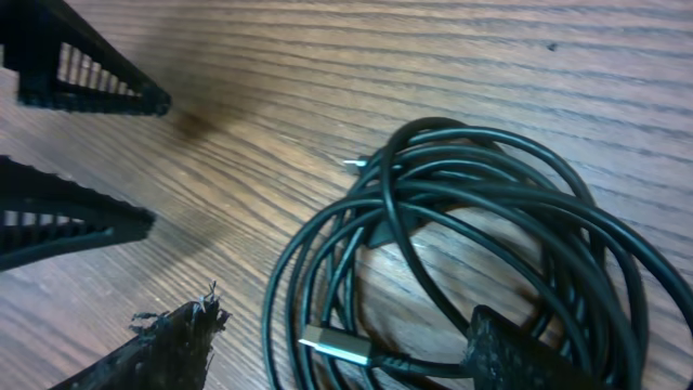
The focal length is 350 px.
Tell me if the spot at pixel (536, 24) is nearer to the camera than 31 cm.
yes
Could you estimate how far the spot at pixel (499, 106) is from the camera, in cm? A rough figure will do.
15
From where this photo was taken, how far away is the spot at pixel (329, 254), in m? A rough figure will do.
0.16
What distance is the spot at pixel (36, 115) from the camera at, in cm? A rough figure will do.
29
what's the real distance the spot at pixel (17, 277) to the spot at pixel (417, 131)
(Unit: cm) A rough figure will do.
31
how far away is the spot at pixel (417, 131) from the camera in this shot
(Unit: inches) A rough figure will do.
6
